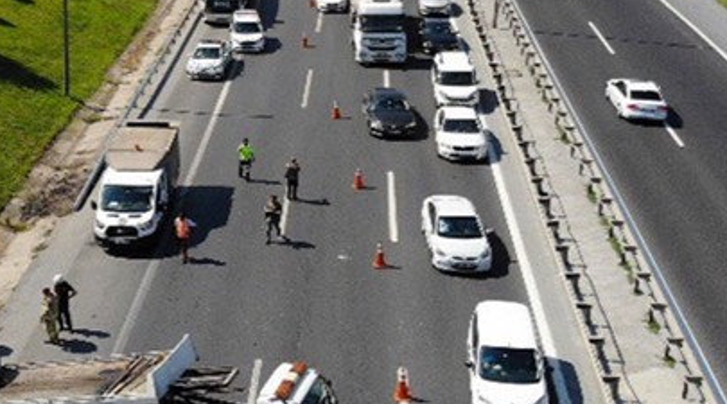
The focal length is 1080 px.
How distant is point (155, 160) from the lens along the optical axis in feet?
124

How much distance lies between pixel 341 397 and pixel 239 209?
13300mm

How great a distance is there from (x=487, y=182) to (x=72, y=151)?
17.5 m

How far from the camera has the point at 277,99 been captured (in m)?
52.5

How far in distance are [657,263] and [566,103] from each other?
17.3m

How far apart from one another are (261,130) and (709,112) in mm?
20870

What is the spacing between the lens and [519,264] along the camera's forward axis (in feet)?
119

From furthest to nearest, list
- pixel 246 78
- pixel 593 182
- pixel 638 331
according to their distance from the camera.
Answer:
pixel 246 78
pixel 593 182
pixel 638 331

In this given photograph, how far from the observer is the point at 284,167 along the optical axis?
144 feet

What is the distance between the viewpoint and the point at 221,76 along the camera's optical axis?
181 ft

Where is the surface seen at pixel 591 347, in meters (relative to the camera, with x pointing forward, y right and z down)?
(30.00, 6.10, 3.92)

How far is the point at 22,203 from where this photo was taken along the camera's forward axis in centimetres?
4035

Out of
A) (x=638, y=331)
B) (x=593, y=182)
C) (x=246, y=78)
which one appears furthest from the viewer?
(x=246, y=78)

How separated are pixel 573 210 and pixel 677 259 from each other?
15.5 feet

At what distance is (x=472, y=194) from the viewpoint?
137 ft

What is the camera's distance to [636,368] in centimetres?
3014

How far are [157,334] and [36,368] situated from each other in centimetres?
385

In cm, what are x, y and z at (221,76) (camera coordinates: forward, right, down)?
(5506, -727, -645)

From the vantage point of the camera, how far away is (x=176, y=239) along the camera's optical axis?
37478 mm

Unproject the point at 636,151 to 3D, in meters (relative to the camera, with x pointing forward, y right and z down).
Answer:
(46.63, 11.33, -2.11)

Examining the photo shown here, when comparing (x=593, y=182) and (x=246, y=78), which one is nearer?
(x=593, y=182)

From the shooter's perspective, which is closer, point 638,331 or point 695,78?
point 638,331

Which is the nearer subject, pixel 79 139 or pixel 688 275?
pixel 688 275
